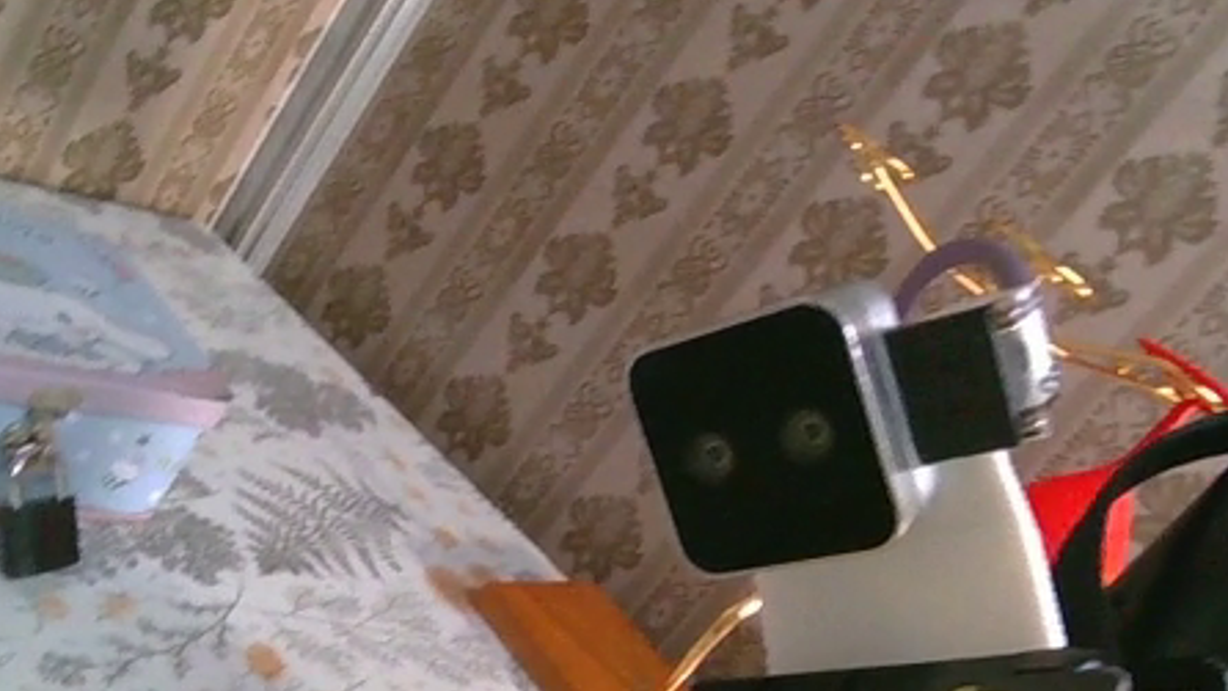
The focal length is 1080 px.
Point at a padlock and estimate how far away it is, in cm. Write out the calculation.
Position in the image: (42, 532)
Endpoints: (27, 420), (44, 573)
Apparent size = √((44 − 27)² + (573 − 420)²) = 154 px
Physical size ≈ 6.0 cm
Depth = focal length × physical size ÷ apparent size = 1080 × 6.0 ÷ 154 = 42.1 cm
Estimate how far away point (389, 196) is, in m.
0.858
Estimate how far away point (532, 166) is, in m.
0.809
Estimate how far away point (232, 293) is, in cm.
78.0
